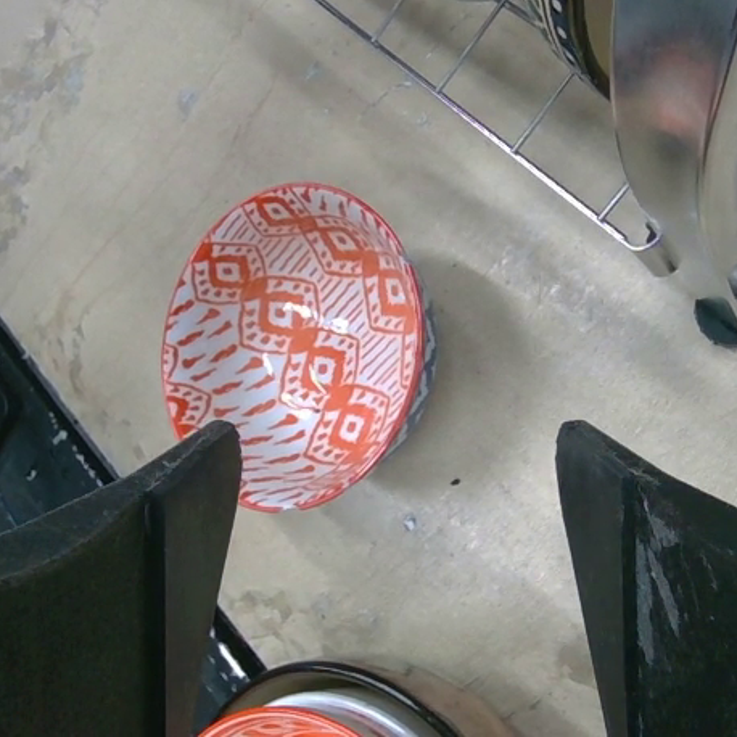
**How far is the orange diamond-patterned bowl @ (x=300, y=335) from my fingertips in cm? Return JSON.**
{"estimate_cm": 15.7}

